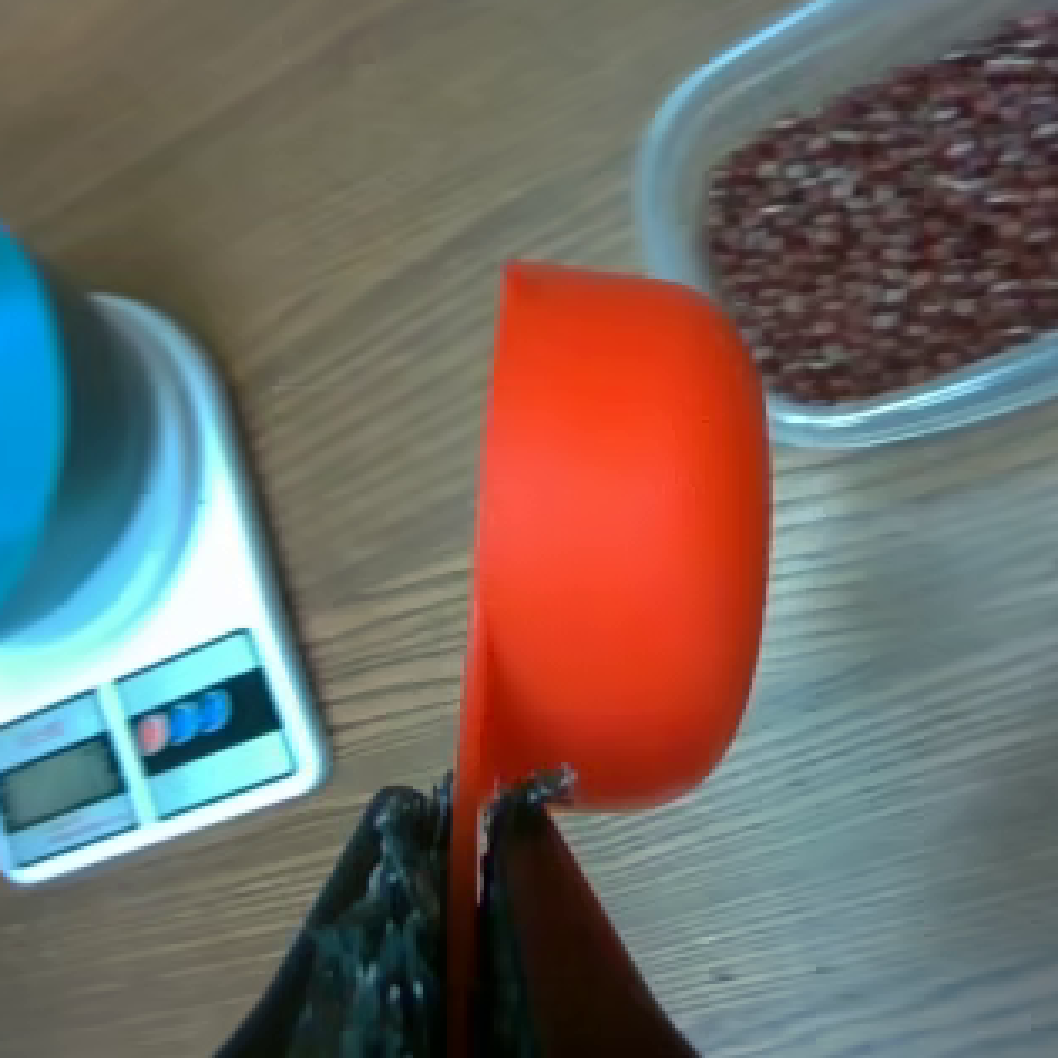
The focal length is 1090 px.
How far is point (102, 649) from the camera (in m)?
0.42
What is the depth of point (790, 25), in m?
0.29
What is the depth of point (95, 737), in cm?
41.7
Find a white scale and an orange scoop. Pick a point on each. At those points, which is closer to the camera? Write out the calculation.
White scale: at (139, 733), depth: about 41.0 cm
Orange scoop: at (623, 471), depth: about 10.2 cm
Depths: 10.2 < 41.0
Answer: orange scoop
